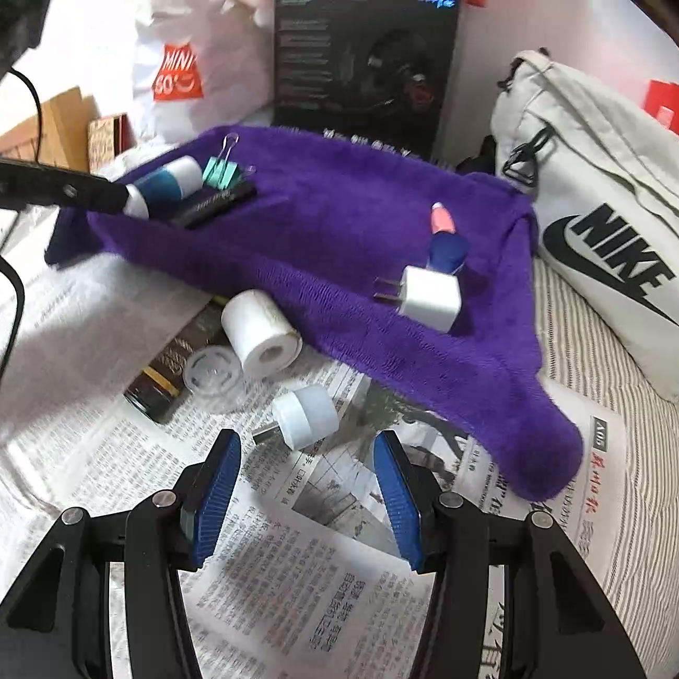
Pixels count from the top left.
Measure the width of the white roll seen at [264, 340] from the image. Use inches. roughly 1.0 inches
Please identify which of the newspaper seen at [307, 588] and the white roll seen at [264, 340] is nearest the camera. the newspaper
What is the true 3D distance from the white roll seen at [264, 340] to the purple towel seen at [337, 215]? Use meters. roughly 0.147 meters
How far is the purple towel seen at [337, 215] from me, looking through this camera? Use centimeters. roughly 23.1 centimeters
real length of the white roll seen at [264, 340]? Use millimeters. roughly 40 millimeters
